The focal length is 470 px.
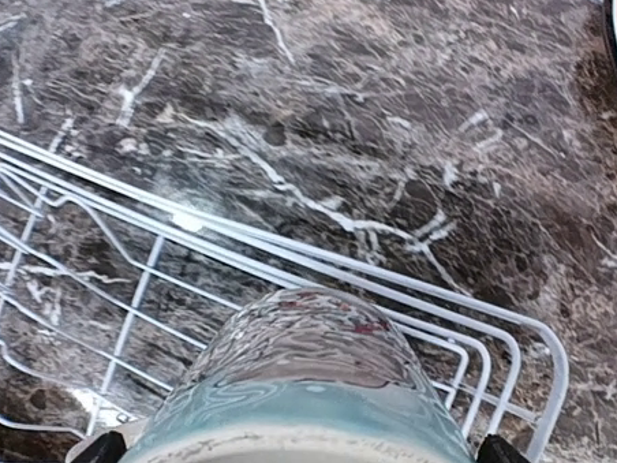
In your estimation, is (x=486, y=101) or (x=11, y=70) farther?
(x=11, y=70)

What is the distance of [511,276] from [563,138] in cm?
9.9

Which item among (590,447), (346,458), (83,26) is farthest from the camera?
(83,26)

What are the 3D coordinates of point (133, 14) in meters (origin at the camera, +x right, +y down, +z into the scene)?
(-0.147, -0.183, 0.346)

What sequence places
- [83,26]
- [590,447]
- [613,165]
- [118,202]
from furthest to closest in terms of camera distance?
[83,26] → [118,202] → [613,165] → [590,447]

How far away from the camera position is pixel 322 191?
28.8 cm

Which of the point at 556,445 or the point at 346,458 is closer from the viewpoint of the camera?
the point at 346,458

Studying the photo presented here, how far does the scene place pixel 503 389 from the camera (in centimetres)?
24.8

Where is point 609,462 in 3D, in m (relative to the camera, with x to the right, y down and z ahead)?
(0.187, 0.143, 0.225)

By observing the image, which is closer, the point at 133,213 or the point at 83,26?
the point at 133,213

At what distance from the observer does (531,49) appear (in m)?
0.29

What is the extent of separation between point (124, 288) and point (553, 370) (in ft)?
0.91

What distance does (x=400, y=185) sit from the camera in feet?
0.92

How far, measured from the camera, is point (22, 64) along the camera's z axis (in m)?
0.36

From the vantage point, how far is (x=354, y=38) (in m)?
0.31

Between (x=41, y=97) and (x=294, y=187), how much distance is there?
0.795ft

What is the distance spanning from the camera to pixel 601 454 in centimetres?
22.7

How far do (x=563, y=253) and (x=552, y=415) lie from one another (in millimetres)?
98

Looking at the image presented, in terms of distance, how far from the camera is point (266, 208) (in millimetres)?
292

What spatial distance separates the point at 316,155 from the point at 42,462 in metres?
0.30

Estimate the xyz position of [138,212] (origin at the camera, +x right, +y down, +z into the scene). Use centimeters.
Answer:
(-11.6, -1.3, 30.6)

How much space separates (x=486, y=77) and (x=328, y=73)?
0.353 feet

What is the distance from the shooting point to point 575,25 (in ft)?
0.93
